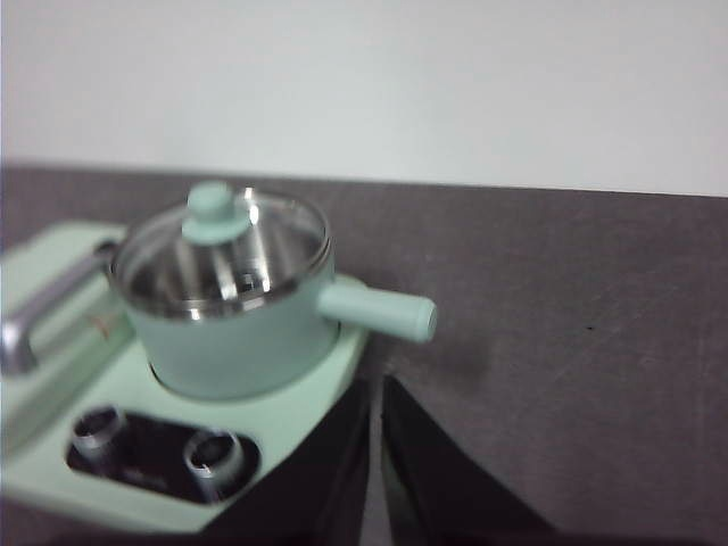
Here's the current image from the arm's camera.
Need depth of the lid near column 221, row 255 from the camera. Round it. Write numbers in words.
thirty-seven centimetres
Estimate the real-world distance between the lid near column 221, row 255 and the silver handle near column 18, row 358. Round it. Write numbers in words.
fifteen centimetres
Give me a length estimate for the lid near column 221, row 255. Round it. Write numbers in words.
fifteen centimetres
